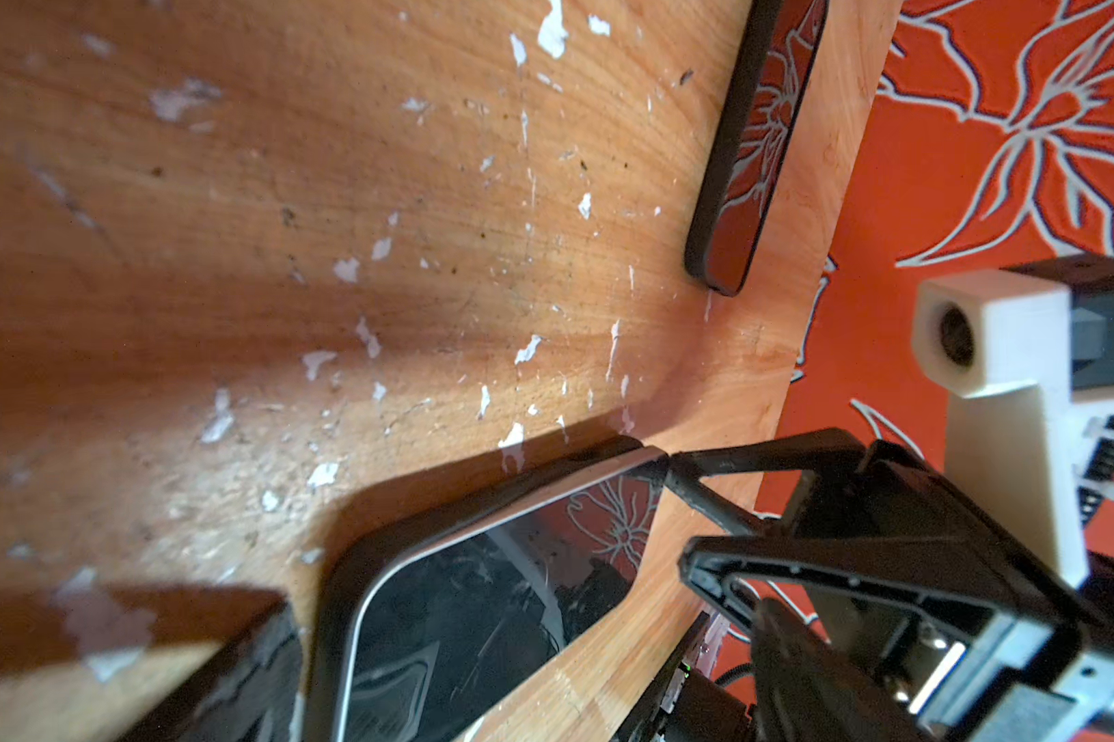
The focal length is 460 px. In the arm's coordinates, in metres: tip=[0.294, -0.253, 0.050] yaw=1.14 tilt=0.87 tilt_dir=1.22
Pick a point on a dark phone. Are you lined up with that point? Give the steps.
Dark phone: at (791, 3)
Going straight down, the gripper lands at: (437, 568)
Offset right in the picture ≈ 0.207 m
Offset up in the picture ≈ 0.139 m
Picture right, in the arm's axes = (cos(yaw), sin(yaw)) = (cos(1.14), sin(1.14)) = (0.418, 0.909)
Picture up, in the arm's axes = (-sin(yaw), cos(yaw)) = (-0.909, 0.418)
Move = offset right · picture right + offset up · picture up = 0.207 · (0.418, 0.909) + 0.139 · (-0.909, 0.418) = (-0.040, 0.246) m
Target = tip + move = (0.294, -0.253) + (-0.040, 0.246) = (0.254, -0.007) m
Distance to move = √((-0.040)² + 0.246²) = 0.249 m
Lined up (within 0.02 m)? 0.249 ≥ 0.02, so no
